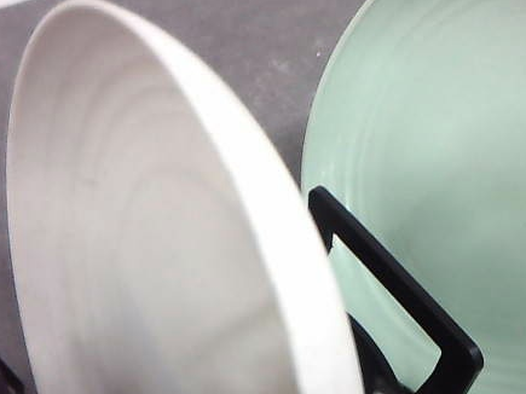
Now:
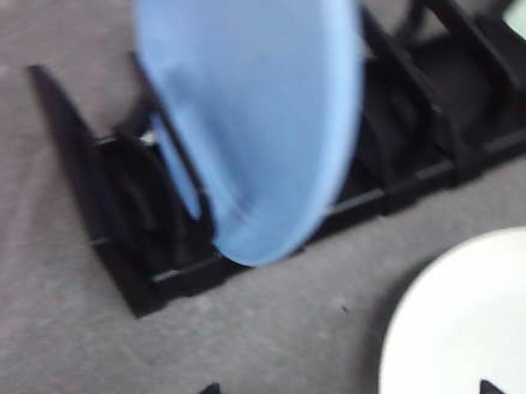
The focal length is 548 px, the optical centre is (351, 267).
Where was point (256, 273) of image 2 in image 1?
out of view
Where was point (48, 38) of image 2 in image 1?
out of view
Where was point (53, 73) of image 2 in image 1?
out of view
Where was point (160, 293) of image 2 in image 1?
out of view
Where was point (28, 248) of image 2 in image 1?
out of view
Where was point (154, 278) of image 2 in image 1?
out of view
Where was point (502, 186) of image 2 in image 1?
out of view
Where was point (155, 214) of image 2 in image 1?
out of view
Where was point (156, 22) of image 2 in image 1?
out of view
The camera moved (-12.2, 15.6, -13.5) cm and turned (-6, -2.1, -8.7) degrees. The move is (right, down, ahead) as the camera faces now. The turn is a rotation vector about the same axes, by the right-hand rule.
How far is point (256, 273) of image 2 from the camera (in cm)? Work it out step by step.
Same point in image 1: out of view, so can't triangulate
Estimated depth ≈ 33.0 cm
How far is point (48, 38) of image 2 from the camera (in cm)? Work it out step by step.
Same point in image 1: out of view, so can't triangulate
Estimated depth ≈ 40.6 cm
